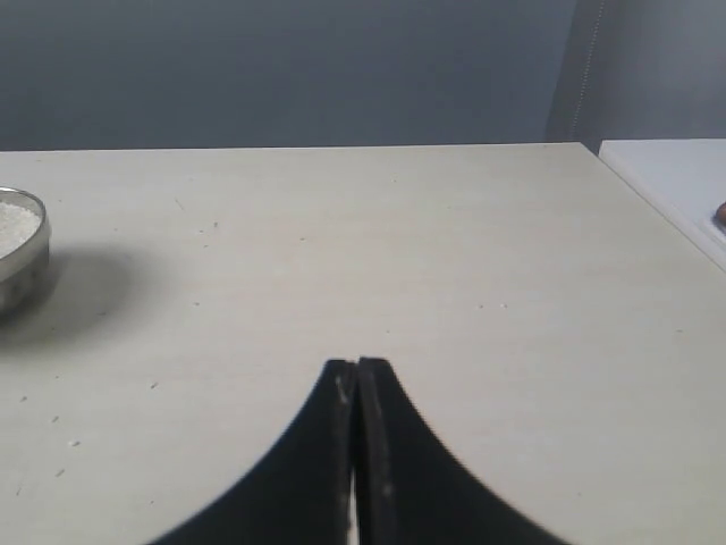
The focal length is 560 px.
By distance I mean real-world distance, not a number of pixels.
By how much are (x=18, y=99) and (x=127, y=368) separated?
67.3 cm

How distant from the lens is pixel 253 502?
0.219 ft

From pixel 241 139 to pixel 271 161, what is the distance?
327 mm

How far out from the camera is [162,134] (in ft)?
3.013

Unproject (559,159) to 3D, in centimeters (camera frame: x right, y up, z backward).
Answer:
(23.7, 10.7, -67.1)

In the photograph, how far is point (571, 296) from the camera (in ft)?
1.483

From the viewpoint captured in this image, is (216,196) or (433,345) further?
(216,196)

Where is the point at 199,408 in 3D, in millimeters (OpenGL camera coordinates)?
(-101, -99, -349)

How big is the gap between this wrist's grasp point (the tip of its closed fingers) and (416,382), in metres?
0.259

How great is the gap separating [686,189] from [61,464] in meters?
0.607

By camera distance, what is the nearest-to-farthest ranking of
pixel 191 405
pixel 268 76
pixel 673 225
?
1. pixel 191 405
2. pixel 673 225
3. pixel 268 76

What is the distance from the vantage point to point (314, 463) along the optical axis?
7.7cm

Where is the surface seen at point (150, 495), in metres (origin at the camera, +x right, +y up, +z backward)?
(-0.112, -0.131, -0.300)

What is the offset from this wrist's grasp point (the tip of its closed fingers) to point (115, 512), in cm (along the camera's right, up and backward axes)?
(-12.7, -10.4, -17.2)

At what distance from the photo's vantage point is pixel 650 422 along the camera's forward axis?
13.74 inches

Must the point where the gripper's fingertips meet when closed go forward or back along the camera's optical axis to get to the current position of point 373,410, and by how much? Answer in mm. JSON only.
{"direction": "back", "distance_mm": 28}

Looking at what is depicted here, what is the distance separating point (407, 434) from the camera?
85 millimetres

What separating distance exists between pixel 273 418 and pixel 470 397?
12.5 cm

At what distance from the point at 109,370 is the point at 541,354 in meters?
0.295

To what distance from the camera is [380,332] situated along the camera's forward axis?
0.410 meters

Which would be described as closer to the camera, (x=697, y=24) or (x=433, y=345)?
(x=433, y=345)

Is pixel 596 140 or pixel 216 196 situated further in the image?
pixel 596 140

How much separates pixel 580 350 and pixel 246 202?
0.340 m

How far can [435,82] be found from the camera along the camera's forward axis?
94.5 centimetres

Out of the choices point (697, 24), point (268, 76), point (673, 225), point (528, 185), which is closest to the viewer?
point (673, 225)

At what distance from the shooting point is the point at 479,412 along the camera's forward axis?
351 millimetres

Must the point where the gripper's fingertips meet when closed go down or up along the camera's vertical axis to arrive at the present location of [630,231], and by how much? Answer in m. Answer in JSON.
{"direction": "up", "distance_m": 0.049}
